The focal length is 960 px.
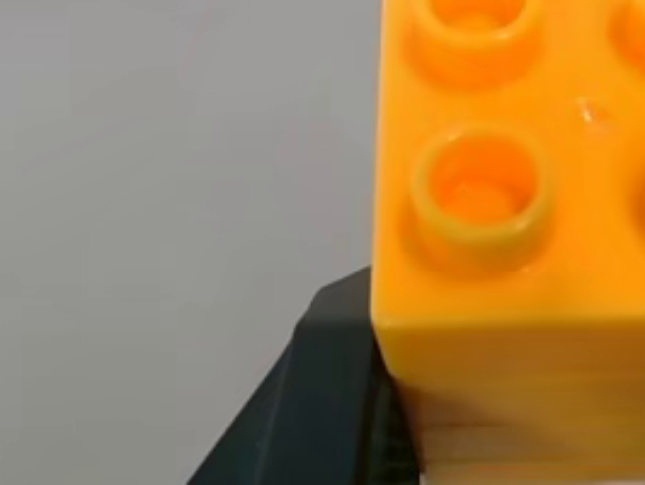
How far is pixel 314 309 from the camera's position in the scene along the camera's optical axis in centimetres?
8.2

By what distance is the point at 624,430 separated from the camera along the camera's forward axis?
0.261 feet

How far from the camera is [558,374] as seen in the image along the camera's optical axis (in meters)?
0.07

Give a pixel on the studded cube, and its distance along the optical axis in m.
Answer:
(600,209), 0.068 m

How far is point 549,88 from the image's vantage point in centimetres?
7.5

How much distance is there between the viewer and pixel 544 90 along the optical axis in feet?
0.24

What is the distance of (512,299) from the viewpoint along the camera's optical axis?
6.7 centimetres

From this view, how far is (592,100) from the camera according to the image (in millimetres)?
73

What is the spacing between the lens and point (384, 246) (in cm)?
7.2

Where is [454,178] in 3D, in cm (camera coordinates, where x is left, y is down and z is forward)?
(-1.0, -0.5, 7.1)
